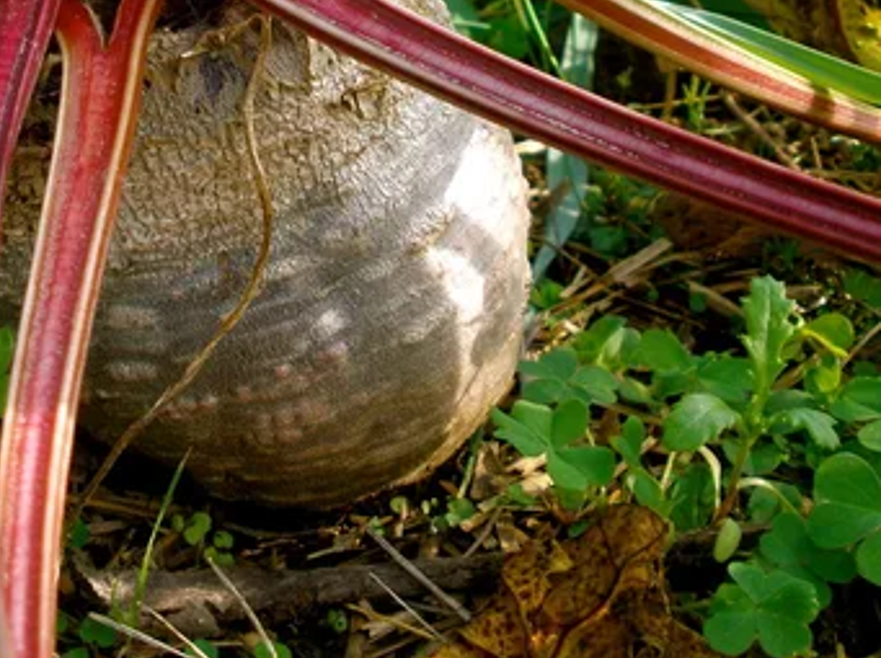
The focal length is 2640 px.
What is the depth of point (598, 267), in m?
0.54
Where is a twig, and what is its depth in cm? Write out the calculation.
Location: (275, 589)
Edge pixels: (94, 594), (497, 568)
Apparent size = √((497 - 94)² + (594 - 568)²) = 404 px
Physical size ≈ 6.9 cm
Distance = focal length × physical size / apparent size = 2640 × 6.9 / 404 = 45.1 cm
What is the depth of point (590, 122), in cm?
40.5
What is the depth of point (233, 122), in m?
0.43
